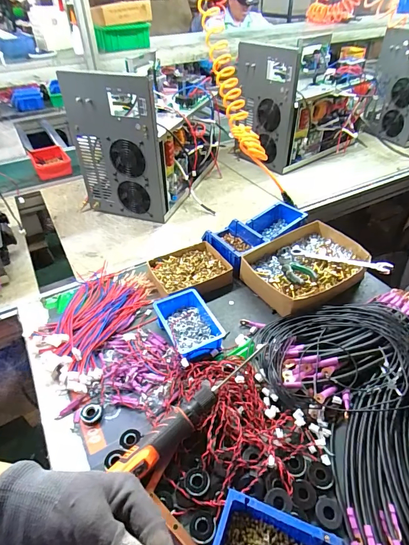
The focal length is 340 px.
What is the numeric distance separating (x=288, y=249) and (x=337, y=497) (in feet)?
1.734

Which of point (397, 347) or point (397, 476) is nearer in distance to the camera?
point (397, 476)

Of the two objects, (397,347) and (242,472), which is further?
(397,347)

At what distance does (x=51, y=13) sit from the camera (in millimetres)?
1169

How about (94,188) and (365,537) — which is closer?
(365,537)

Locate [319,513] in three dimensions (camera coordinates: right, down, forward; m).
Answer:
(0.155, 0.325, 0.461)

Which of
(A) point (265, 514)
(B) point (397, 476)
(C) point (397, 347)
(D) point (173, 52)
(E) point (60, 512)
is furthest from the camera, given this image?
(D) point (173, 52)

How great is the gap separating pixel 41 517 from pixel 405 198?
187.2 centimetres

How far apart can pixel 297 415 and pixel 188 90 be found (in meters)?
0.957

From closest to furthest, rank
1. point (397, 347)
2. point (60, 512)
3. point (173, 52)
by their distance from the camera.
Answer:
point (60, 512) < point (397, 347) < point (173, 52)

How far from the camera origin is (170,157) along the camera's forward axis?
1.035 m

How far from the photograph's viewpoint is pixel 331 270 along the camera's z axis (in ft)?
2.539

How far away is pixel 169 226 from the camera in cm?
104.4

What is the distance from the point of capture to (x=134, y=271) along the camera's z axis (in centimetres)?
83.9

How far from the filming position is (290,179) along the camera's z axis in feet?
4.340

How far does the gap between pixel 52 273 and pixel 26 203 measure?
78.9 cm

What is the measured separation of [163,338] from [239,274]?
239 millimetres

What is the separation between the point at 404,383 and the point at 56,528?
553 mm

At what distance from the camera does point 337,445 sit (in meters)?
0.538

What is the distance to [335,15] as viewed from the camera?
1548 millimetres

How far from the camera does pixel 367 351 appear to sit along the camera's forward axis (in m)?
0.614

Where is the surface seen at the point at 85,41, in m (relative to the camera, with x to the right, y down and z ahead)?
(-0.378, -0.731, 1.085)

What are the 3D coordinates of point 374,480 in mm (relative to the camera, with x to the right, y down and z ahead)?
(242, 295, 485)
